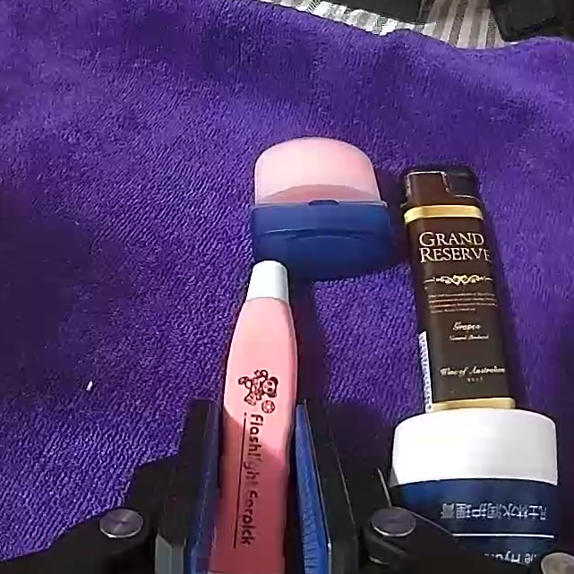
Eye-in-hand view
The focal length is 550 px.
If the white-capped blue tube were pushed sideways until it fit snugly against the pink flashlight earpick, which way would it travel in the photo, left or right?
left
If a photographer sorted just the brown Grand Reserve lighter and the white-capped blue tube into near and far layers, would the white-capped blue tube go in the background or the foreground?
the foreground
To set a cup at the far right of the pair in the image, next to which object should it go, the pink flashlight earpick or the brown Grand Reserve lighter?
the brown Grand Reserve lighter
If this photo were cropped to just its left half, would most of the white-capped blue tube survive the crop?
no
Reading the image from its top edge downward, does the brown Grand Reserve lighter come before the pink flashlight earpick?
yes
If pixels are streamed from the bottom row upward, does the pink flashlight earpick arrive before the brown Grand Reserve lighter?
yes
